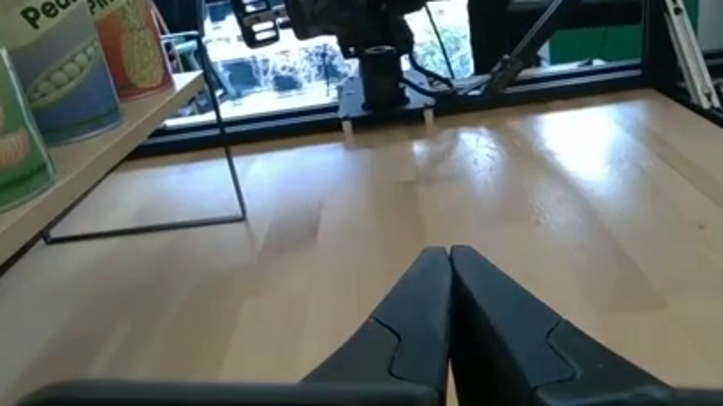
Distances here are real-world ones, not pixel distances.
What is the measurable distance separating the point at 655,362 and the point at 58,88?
374mm

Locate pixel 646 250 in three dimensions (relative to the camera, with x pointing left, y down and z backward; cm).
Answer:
(-20.8, 3.4, -40.5)

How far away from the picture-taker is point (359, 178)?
60.8cm

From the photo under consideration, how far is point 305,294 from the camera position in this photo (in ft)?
1.404

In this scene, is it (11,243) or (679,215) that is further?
(679,215)

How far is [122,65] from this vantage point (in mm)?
424

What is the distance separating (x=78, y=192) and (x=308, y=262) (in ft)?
0.680

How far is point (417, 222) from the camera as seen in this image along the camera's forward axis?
0.498 m

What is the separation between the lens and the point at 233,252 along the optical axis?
0.506 meters

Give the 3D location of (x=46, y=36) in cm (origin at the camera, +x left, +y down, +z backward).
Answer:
(17.8, -9.5, -32.5)

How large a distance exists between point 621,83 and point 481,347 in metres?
0.755

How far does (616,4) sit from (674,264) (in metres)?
0.804

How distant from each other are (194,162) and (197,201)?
134mm

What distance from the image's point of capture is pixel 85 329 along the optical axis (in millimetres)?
433

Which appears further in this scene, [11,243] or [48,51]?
[48,51]

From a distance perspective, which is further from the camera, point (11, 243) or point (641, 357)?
point (641, 357)

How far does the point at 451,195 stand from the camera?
1.754 ft

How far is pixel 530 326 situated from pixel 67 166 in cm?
29.7

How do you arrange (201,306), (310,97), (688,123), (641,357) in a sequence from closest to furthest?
(641,357), (201,306), (688,123), (310,97)

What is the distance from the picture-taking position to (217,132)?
31.33 inches

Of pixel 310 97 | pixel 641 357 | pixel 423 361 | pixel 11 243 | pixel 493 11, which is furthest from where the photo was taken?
pixel 493 11

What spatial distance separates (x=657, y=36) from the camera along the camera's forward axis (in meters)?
0.695

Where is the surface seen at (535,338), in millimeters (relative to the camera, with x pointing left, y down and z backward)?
(-21, 16, -68)
